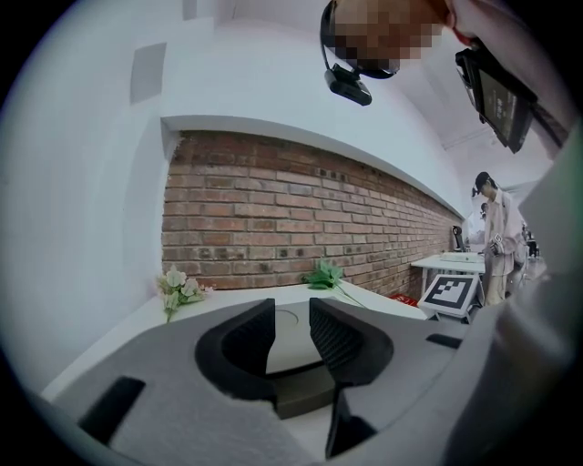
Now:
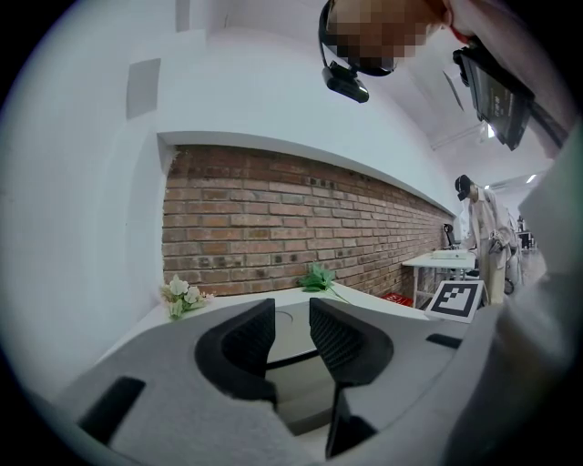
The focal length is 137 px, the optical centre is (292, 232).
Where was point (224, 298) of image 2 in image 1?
[224, 292]
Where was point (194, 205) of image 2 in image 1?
[197, 192]
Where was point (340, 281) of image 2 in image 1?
[347, 279]
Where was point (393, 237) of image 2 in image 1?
[404, 235]
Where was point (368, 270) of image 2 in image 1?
[377, 269]
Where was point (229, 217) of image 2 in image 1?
[232, 206]
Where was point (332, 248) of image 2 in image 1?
[340, 244]
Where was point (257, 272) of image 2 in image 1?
[260, 266]
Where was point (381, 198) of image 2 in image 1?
[392, 195]
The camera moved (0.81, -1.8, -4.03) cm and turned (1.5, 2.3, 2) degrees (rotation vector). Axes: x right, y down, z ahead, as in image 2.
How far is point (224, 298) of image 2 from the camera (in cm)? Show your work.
Match in image 1: (224, 292)
Lens distortion: too large to triangulate
Depth by eye ≈ 49.9 cm
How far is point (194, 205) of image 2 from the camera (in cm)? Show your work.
Match in image 1: (197, 192)
Lens distortion: too large to triangulate
Depth by eye ≈ 50.7 cm
